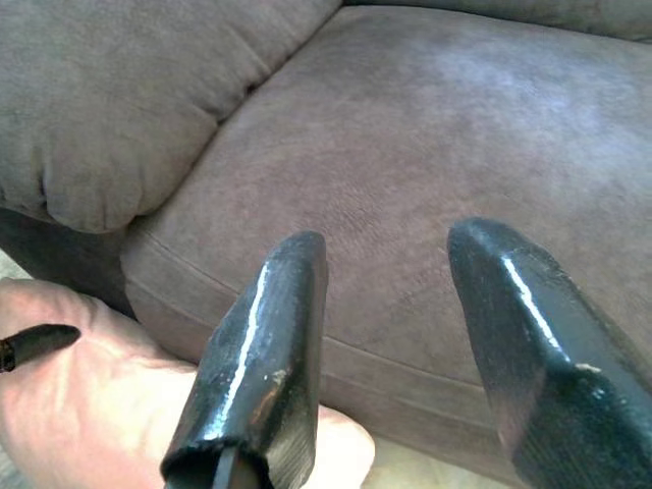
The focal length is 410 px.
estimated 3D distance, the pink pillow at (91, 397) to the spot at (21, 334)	8.2 cm.
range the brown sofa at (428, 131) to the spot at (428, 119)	1.6 cm.
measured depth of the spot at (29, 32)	25.3 cm.
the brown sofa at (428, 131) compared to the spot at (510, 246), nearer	The spot at (510, 246).
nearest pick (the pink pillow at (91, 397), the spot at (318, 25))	The pink pillow at (91, 397).
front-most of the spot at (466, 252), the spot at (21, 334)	The spot at (466, 252).
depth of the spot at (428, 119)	35.2 cm.
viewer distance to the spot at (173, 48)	31.5 cm.
